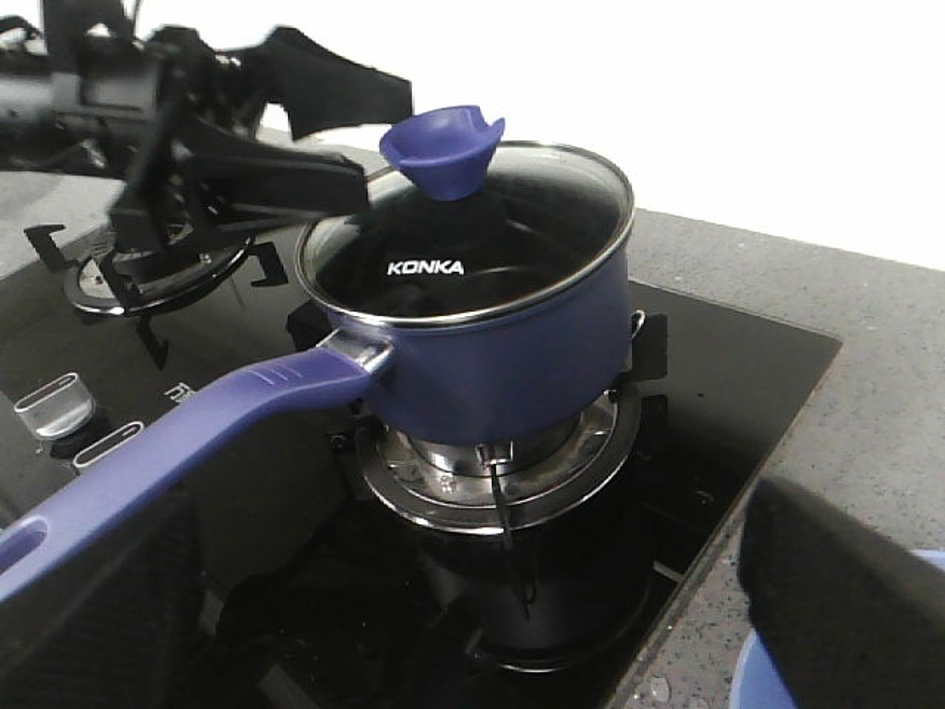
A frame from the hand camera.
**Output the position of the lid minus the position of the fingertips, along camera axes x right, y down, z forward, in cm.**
(-2.7, -6.9, 21.5)

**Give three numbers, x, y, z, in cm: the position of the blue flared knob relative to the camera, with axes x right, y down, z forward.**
(-1.8, -9.2, 34.8)

